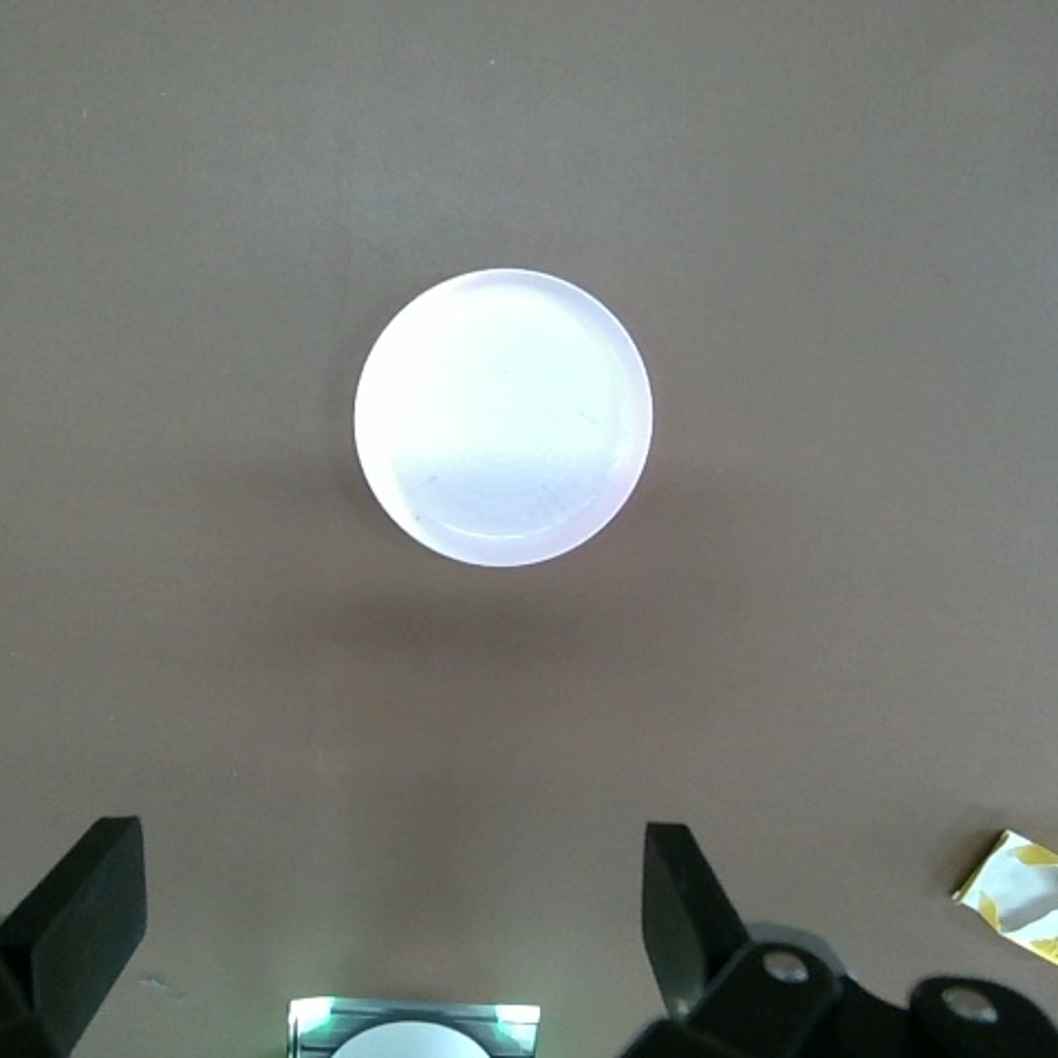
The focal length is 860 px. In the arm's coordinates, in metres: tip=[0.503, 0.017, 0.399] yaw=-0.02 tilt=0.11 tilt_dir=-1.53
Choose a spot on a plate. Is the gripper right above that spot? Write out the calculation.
Plate: pixel (503, 402)
Going straight down, the gripper lands at: (430, 485)
Error right in the image ≈ 0.047 m
Error up in the image ≈ 0.053 m
Image right, in the arm's axes = (cos(yaw), sin(yaw)) = (cos(-0.02), sin(-0.02)) = (1.000, -0.020)
Image up, in the arm's axes = (-sin(yaw), cos(yaw)) = (0.020, 1.000)
Move = error right × image right + error up × image up = 0.047 × (1.000, -0.020) + 0.053 × (0.020, 1.000) = (0.048, 0.052) m
New position = tip + move = (0.503, 0.017) + (0.048, 0.052) = (0.551, 0.069) m
Distance to move = √(0.048² + 0.052²) = 0.071 m
Lined up (within 0.02 m)? 0.071 ≥ 0.02, so no
